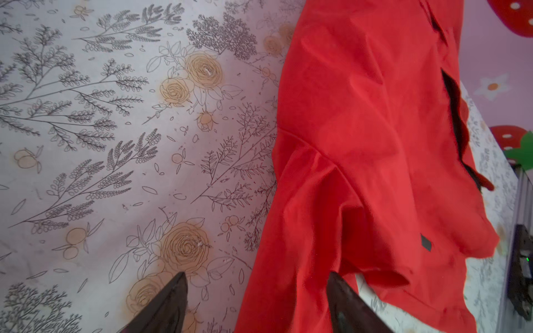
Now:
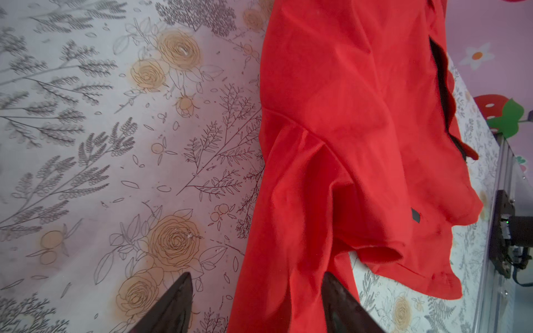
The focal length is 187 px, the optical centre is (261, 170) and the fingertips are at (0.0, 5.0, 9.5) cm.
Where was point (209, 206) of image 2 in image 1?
[220, 216]
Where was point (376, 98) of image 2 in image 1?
[387, 126]
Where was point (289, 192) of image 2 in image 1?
[300, 210]
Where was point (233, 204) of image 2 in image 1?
[243, 216]
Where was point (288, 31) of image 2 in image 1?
[306, 61]
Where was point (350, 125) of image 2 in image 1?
[361, 150]
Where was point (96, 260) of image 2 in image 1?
[112, 260]
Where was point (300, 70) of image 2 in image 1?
[315, 96]
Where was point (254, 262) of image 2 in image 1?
[262, 274]
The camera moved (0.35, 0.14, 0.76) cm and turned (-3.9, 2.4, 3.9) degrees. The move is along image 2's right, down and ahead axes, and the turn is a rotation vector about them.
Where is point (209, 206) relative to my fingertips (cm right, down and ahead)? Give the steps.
Match in image 1: (220, 216)
Lens distortion: small
Without the rotation = (220, 216) rotated by (3.9, -2.4, -3.9) degrees = (215, 206)
Shift in x = 215 - 209 = 6 px, too small to triangulate
Estimated depth: about 16.7 cm
Right of the camera: about -4.7 cm
Down from the camera: about 3.0 cm
From the fingertips = (right, down, depth) - fingertips = (-4.7, 3.0, 16.7) - (0.0, 5.0, 9.5) = (-4.7, -2.0, 7.2) cm
If I closed now, would that point be between the fingertips? no
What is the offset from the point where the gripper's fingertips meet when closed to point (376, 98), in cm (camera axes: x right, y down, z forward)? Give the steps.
Match in image 1: (387, 126)
Lens distortion: small
Without the rotation = (387, 126) rotated by (3.9, -2.4, -3.9) degrees = (375, 105)
Shift in y = 105 - 98 = 7 px, too small to triangulate
Estimated depth: about 14.0 cm
Right of the camera: about 8.6 cm
Down from the camera: about -5.0 cm
From the fingertips = (right, down, depth) - fingertips = (8.6, -5.0, 14.0) - (0.0, 5.0, 9.5) = (8.6, -10.0, 4.5) cm
If I closed now, would that point be between the fingertips? no
